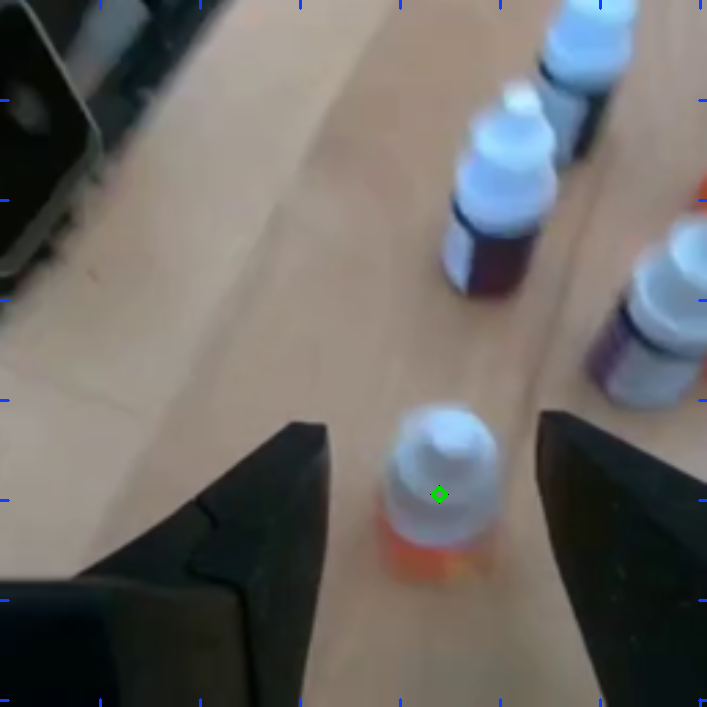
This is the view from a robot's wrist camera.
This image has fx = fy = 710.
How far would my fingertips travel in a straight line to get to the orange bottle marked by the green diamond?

2.0 centimeters

